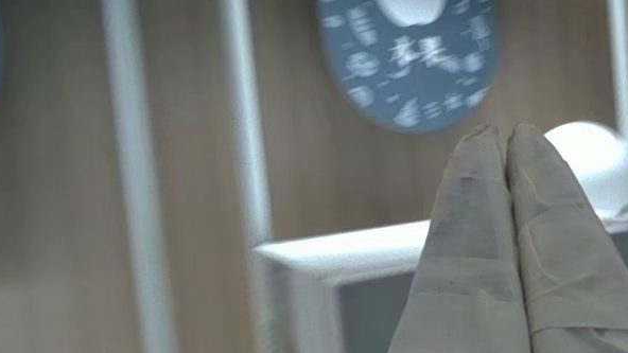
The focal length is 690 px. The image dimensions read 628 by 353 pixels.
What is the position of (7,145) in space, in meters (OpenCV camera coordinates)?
(-0.464, -0.048, 1.175)

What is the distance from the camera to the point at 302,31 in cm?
126.4

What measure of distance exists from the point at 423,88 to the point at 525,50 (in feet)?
0.946

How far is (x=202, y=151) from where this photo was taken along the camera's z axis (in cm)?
123.5

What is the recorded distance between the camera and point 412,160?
1.327 metres

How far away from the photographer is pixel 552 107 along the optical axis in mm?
1392

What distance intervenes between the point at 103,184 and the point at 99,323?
0.229 meters

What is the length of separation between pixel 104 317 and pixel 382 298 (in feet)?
2.217

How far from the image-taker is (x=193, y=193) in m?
1.236

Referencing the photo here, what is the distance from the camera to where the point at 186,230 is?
4.052ft

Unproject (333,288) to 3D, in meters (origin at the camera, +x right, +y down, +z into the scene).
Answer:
(0.021, 0.109, 0.679)

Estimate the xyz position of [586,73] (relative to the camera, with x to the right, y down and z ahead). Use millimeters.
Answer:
(584, -224, 1413)

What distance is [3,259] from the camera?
118.1cm

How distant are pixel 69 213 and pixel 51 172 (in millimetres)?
71

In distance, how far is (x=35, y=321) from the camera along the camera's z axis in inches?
47.05

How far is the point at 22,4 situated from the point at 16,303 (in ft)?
1.535

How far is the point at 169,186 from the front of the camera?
3.967 feet
